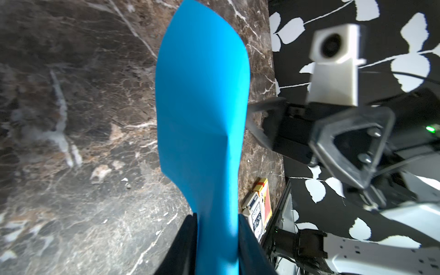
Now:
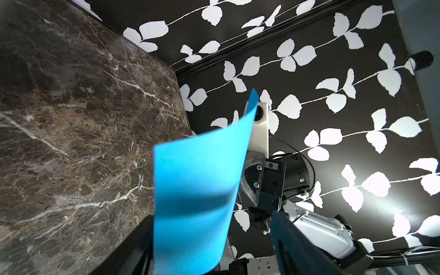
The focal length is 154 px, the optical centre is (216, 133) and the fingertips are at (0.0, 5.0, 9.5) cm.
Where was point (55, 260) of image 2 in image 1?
[157, 173]
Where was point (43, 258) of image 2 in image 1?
[148, 168]
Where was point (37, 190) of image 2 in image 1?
[140, 97]
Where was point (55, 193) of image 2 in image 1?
[155, 105]
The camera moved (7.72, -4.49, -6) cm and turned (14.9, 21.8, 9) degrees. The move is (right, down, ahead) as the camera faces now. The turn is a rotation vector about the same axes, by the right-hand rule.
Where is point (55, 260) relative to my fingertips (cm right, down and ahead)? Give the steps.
Match in image 1: (157, 173)
Lens distortion: small
Corrected for the turn = (157, 173) rotated by (-14.9, -21.8, -9) degrees = (72, 259)
Disparity in x = 72 - 55 = 17 px
Pixels from centre = 72 - 216 = -144 px
Depth = (focal length * move right - pixels from centre * move ahead) / disparity = (154 * 7.72 - (-144) * (-6)) / 17 = (1188.88 - 864) / 17 = 324.88 / 17 = 19.1 cm
Right of the camera ≈ -19.9 cm
Down from the camera ≈ 14.8 cm
Offset = (right, down, depth) - fingertips = (-19.9, 14.8, 19.1) - (0.0, 5.0, 9.5) = (-19.9, 9.8, 9.6) cm
Is that point where the fingertips would close? no
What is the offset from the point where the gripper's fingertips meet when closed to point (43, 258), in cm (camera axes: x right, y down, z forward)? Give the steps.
Match in image 1: (148, 168)
Lens distortion: small
Corrected for the turn = (148, 168) rotated by (-14.9, -21.8, -9) degrees = (55, 256)
Disparity in x = 55 - 43 = 12 px
Pixels from centre = 55 - 216 = -161 px
Depth = (focal length * move right - pixels from centre * move ahead) / disparity = (154 * 7.72 - (-161) * (-6)) / 12 = (1188.88 - 966) / 12 = 222.88 / 12 = 18.6 cm
Right of the camera ≈ -20.9 cm
Down from the camera ≈ 14.2 cm
Offset = (right, down, depth) - fingertips = (-20.9, 14.2, 18.6) - (0.0, 5.0, 9.5) = (-20.9, 9.2, 9.1) cm
Is that point where the fingertips would close? no
